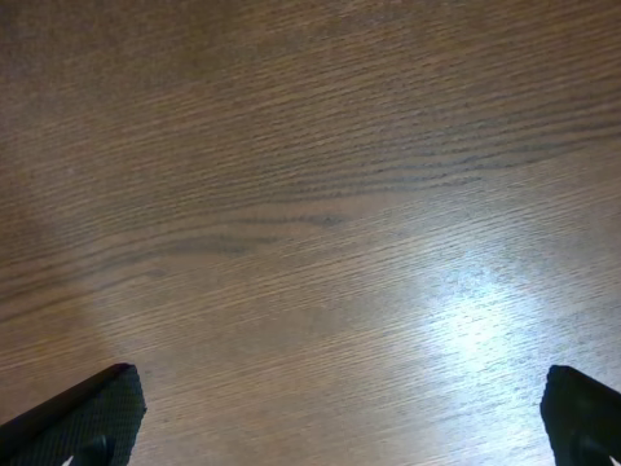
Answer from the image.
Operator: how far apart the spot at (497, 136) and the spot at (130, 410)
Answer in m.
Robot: It's about 0.198 m.
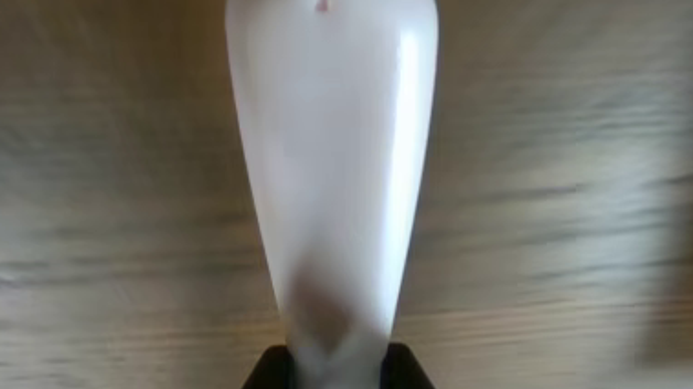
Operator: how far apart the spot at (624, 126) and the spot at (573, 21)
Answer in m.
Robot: It's about 0.025 m.
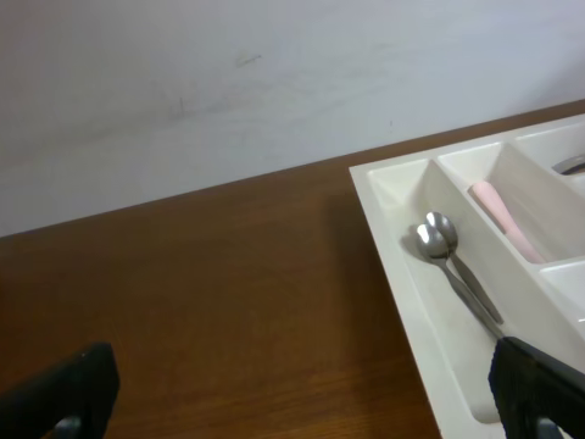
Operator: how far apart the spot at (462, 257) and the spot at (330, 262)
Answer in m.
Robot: It's about 0.125 m.
